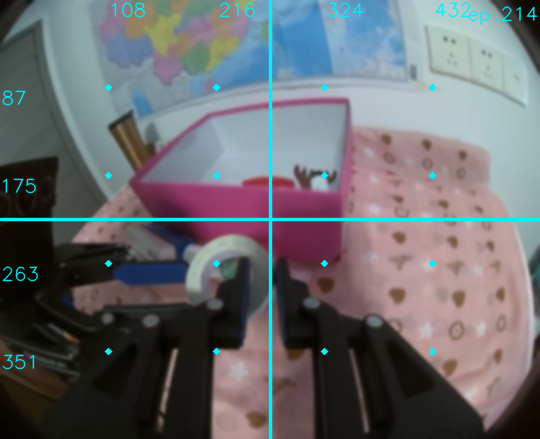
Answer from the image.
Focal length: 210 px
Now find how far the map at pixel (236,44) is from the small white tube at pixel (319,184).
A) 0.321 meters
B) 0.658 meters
A) 0.321 meters
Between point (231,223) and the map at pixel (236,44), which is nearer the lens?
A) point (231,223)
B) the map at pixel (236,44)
A) point (231,223)
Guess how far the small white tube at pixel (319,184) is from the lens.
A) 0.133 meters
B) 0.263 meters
B) 0.263 meters
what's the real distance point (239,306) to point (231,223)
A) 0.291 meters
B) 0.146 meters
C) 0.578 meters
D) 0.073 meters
B) 0.146 meters
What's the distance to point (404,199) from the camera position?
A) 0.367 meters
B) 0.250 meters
B) 0.250 meters
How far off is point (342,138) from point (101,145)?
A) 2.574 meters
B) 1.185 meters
B) 1.185 meters
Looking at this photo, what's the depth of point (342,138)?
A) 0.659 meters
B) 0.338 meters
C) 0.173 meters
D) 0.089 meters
B) 0.338 meters
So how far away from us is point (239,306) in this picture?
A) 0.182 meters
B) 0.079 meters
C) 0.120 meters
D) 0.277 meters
B) 0.079 meters
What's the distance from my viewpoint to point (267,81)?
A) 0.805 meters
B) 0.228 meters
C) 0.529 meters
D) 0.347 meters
D) 0.347 meters
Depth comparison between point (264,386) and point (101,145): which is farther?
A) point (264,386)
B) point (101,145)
B) point (101,145)
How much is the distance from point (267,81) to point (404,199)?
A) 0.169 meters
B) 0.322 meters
B) 0.322 meters
